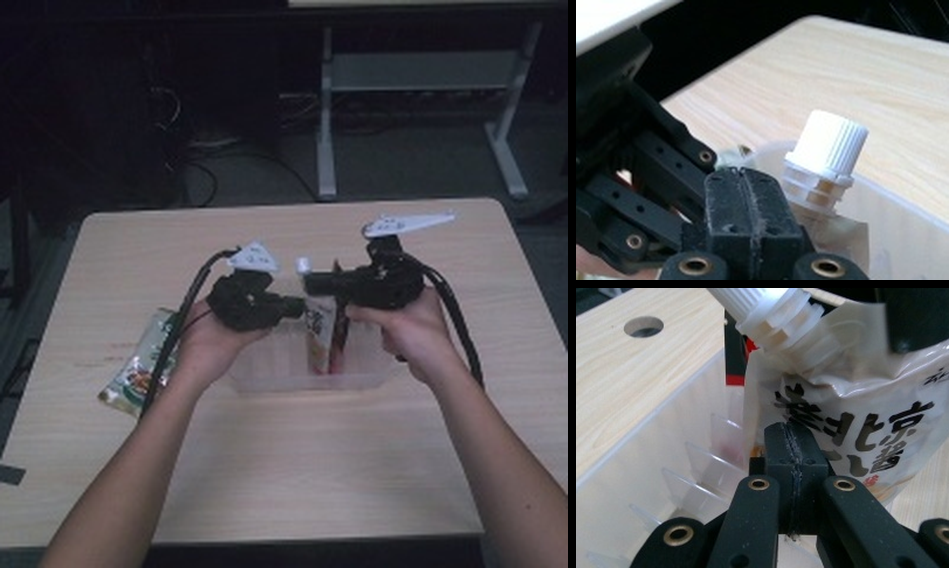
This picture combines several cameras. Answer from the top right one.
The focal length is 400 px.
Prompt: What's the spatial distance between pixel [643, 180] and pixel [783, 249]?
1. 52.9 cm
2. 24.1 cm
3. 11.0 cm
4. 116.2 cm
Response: 3. 11.0 cm

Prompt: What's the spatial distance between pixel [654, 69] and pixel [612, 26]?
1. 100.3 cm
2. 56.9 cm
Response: 1. 100.3 cm

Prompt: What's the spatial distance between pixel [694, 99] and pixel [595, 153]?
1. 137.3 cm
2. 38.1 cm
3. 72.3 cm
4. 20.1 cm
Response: 2. 38.1 cm

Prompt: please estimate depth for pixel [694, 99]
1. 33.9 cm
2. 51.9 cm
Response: 2. 51.9 cm

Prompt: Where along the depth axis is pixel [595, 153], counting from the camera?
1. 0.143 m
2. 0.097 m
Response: 1. 0.143 m

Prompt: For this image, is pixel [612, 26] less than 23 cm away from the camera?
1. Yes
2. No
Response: 1. Yes

